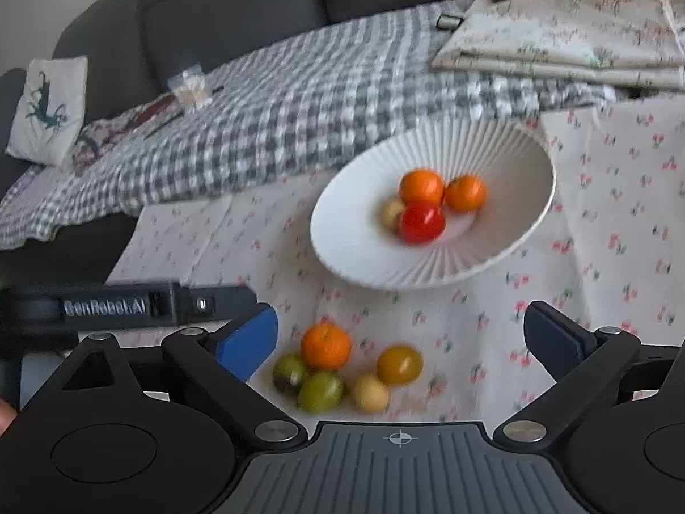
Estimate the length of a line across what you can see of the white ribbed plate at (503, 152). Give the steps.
Actual size ≈ 20.8 cm
Edges: (319, 258), (548, 153)
Size in pixels = √((548 − 319)² + (258 − 153)²) = 252 px
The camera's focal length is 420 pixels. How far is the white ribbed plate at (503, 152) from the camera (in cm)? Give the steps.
Distance from the camera = focal length × actual size / size in pixels = 420 × 20.8 / 252 = 34.7 cm
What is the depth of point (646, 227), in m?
0.293
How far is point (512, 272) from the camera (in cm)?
31.2
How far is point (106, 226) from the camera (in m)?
0.625
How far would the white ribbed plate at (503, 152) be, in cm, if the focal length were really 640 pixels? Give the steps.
Distance from the camera = focal length × actual size / size in pixels = 640 × 20.8 / 252 = 52.8 cm
